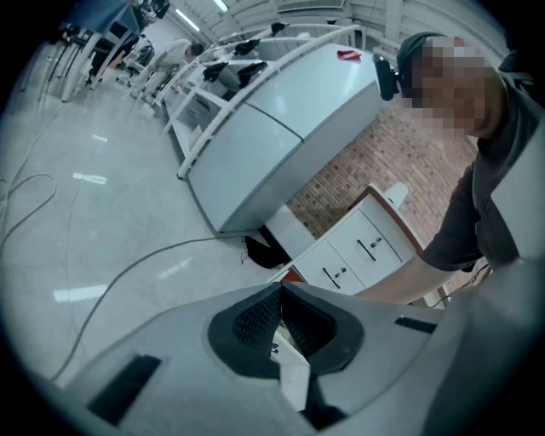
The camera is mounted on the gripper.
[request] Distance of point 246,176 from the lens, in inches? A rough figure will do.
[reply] approx. 24 inches
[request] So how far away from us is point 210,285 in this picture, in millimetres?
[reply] approx. 473 millimetres
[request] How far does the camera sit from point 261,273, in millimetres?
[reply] approx. 771 millimetres
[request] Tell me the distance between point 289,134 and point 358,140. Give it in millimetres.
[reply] approx. 857 millimetres
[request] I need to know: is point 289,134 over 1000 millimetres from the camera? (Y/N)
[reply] N
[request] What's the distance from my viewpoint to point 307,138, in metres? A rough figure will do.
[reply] approx. 0.54 metres
